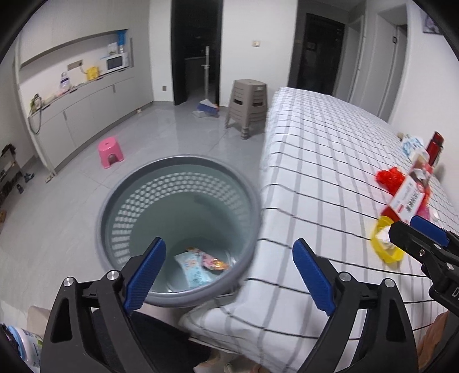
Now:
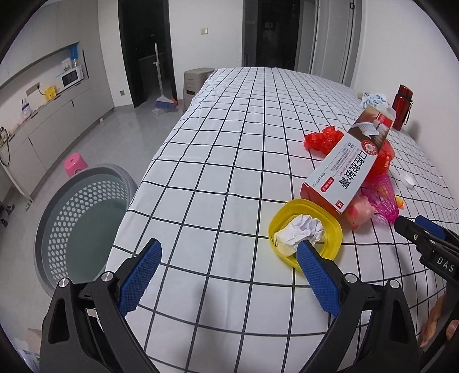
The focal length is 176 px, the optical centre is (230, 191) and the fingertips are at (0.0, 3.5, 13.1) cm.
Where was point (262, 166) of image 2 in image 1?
[356, 189]
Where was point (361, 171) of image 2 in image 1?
[416, 203]
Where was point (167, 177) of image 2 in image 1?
[293, 184]
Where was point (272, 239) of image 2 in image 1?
[374, 240]
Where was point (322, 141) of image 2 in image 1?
[388, 177]
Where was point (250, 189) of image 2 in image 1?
[354, 205]
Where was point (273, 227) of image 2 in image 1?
[373, 233]
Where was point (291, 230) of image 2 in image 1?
[385, 235]
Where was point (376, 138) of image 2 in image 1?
[424, 181]
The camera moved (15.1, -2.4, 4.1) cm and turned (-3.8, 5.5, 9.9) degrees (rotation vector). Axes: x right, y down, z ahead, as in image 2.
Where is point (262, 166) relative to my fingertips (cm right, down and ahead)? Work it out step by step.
Match in image 1: (356, 189)
Lens distortion: too large to triangulate
Depth ~ 23.6 cm
Right of the camera ~ 4.5 cm
Down from the camera ~ -3.5 cm
From the fingertips = (right, down, depth) - fingertips = (4.5, -3.5, 23.6) - (0.0, 3.5, 13.1) = (4.5, -7.0, 10.5) cm
If I closed now, would that point be between the fingertips? no
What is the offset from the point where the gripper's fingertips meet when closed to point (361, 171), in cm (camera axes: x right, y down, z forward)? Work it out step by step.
Match in image 1: (416, 203)
Lens distortion: too large to triangulate
Depth ~ 15.7 cm
Right of the camera ~ 14.9 cm
Down from the camera ~ -2.3 cm
From the fingertips = (right, down, depth) - fingertips = (14.9, -2.3, 15.7) - (0.0, 3.5, 13.1) = (14.9, -5.8, 2.6) cm
If I closed now, would that point be between the fingertips? no
